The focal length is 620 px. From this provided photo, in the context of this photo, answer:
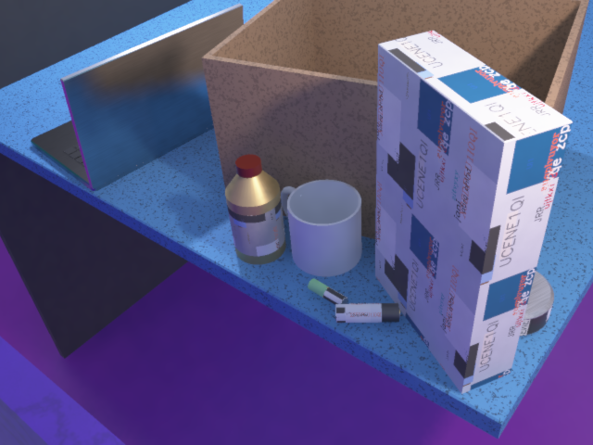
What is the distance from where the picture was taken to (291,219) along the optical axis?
731 mm

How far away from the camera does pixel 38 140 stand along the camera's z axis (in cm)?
103.2

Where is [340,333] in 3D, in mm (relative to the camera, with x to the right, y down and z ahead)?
(49, 123, 691)

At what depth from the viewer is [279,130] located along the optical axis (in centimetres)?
76.2

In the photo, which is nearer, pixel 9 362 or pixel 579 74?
pixel 9 362

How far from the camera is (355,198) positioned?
2.481 feet

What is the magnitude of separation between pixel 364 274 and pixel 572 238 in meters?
0.267

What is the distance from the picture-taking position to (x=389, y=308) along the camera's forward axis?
68.5cm

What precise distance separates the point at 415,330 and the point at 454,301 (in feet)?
0.394

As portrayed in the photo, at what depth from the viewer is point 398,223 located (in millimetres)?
639

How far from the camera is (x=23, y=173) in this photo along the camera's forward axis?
132.3cm

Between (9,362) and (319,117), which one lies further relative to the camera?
(319,117)

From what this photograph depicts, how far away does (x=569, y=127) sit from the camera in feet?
1.459

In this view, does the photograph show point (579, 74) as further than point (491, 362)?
Yes

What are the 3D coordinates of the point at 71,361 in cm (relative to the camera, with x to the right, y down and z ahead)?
(-58.2, 35.9, 160.6)

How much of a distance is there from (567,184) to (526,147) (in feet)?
1.551

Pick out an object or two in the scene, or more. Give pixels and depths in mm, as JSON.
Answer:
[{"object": "laptop", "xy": [137, 104], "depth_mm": 894}, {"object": "bottle", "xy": [255, 212], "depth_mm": 729}, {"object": "battery", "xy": [326, 292], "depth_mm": 720}]

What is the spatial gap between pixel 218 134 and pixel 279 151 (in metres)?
0.090
